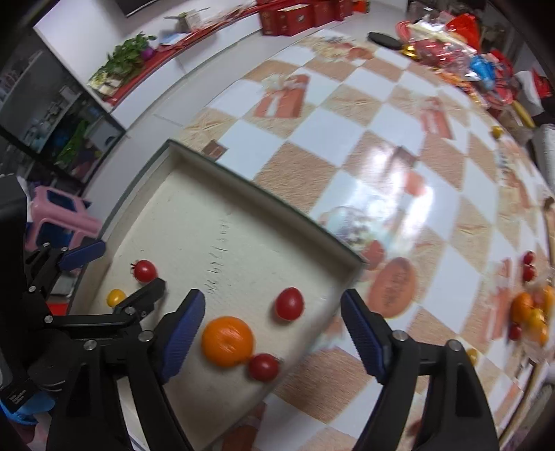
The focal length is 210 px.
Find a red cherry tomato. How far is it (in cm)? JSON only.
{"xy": [290, 304], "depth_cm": 14.3}
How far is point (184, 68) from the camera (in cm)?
103.1
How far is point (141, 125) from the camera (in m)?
1.089
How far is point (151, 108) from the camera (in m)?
1.071
